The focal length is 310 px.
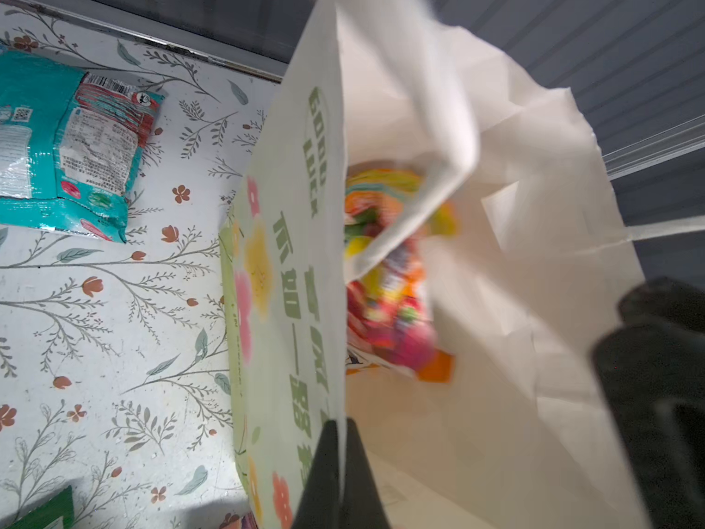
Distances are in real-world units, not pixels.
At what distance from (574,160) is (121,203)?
1.038ft

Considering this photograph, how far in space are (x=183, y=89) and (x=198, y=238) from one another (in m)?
0.150

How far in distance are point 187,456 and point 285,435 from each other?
214 mm

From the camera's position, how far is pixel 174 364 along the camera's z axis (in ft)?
0.915

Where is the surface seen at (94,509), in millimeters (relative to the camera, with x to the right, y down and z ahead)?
(-207, 182, 240)

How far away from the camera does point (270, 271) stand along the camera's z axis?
0.134 meters

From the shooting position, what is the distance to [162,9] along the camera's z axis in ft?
1.063

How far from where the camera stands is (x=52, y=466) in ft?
0.765

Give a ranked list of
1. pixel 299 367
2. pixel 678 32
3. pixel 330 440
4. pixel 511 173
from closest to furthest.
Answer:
pixel 330 440, pixel 299 367, pixel 511 173, pixel 678 32

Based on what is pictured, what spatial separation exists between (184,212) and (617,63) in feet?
1.849

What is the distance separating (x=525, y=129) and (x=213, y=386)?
30.5 cm

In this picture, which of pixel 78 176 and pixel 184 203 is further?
pixel 184 203

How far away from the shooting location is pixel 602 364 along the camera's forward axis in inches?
2.95

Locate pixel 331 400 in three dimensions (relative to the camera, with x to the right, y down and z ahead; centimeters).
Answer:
(-0.6, 3.4, 8.4)

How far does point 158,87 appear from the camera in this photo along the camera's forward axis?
0.306 meters

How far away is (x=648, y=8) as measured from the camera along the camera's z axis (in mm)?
348

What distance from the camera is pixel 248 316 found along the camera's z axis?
0.179m

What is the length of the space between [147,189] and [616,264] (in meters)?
0.352

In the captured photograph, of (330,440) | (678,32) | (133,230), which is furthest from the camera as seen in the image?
(678,32)

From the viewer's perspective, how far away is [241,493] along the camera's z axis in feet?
0.944

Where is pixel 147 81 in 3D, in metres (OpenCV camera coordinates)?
(-0.208, -0.174, 0.303)

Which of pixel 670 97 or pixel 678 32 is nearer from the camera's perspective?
pixel 678 32

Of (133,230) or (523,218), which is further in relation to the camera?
(133,230)
